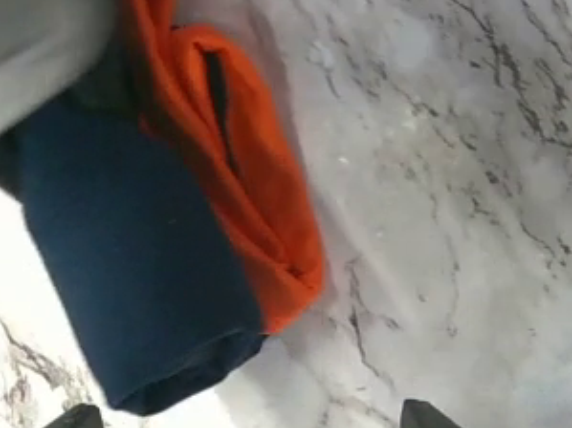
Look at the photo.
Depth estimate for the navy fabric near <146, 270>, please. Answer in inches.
Roughly 6.2 inches.

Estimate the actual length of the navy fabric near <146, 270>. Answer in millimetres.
I'd say 70 millimetres.

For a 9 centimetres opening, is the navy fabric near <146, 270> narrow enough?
yes

